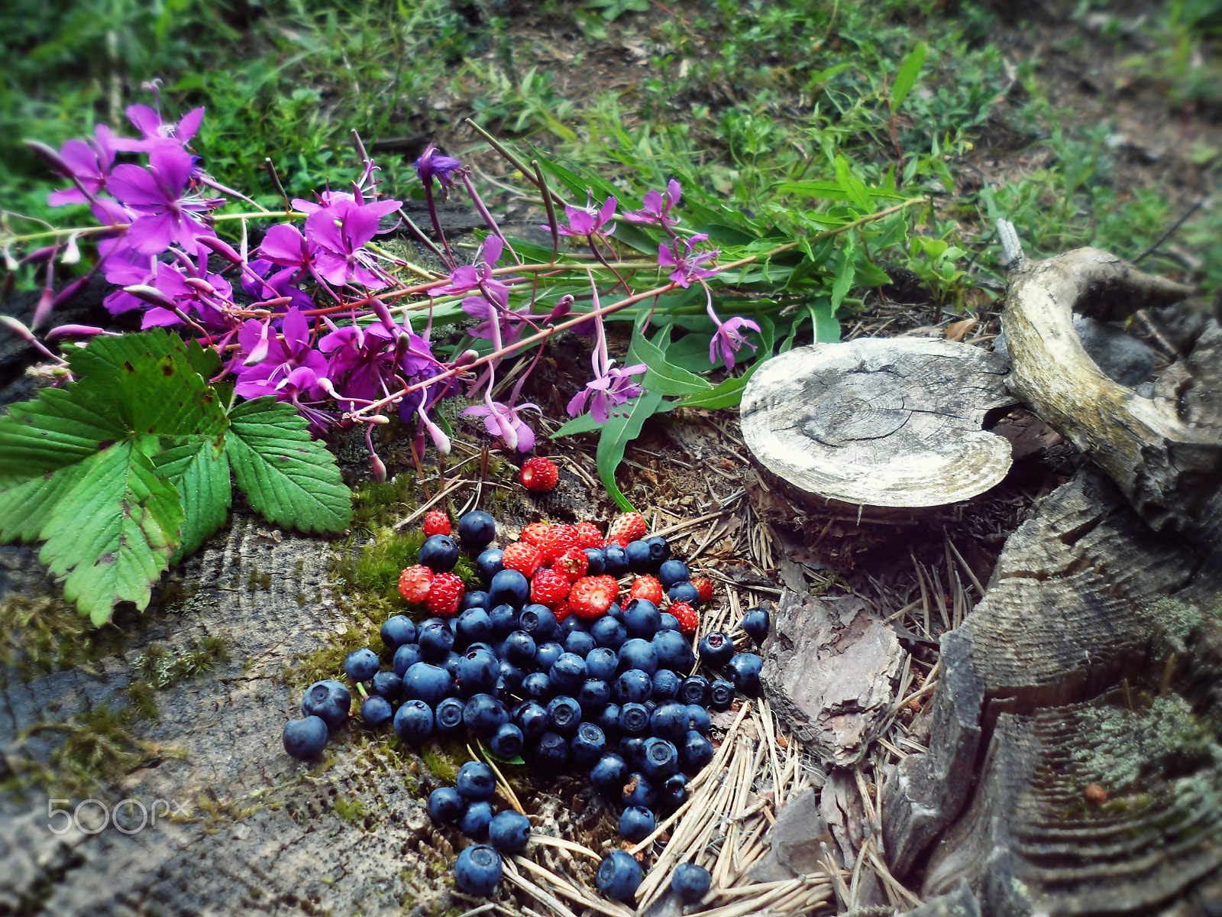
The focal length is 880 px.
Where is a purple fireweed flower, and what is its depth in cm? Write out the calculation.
Pixel: (162, 201)
Opposite edges: (150, 153), (189, 251)
Size in pixels = sqrt((189 - 150)**2 + (251 - 153)**2) = 105 px
Real size ~ 2.3 cm
Depth = focal length * real size / size in pixels = 880 * 2.3 / 105 = 19.3 cm
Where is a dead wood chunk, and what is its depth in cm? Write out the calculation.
Pixel: (880, 421)
Opposite edges: (741, 416), (1007, 443)
Size in pixels = sqrt((1007 - 741)**2 + (443 - 416)**2) = 267 px
Real size ~ 7.2 cm
Depth = focal length * real size / size in pixels = 880 * 7.2 / 267 = 23.7 cm
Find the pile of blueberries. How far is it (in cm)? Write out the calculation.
Pixel: (544, 702)
Opposite edges: (309, 688), (757, 691)
Size in pixels = sqrt((757 - 309)**2 + (691 - 688)**2) = 448 px
Real size ~ 10.8 cm
Depth = focal length * real size / size in pixels = 880 * 10.8 / 448 = 21.2 cm
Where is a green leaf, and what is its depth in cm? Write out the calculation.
Pixel: (113, 532)
Opposite edges: (89, 619), (138, 450)
Size in pixels = sqrt((138 - 89)**2 + (619 - 450)**2) = 176 px
Real size ~ 3.9 cm
Depth = focal length * real size / size in pixels = 880 * 3.9 / 176 = 19.5 cm
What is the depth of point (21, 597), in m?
0.188
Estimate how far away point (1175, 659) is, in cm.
17.1
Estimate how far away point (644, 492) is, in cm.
27.4
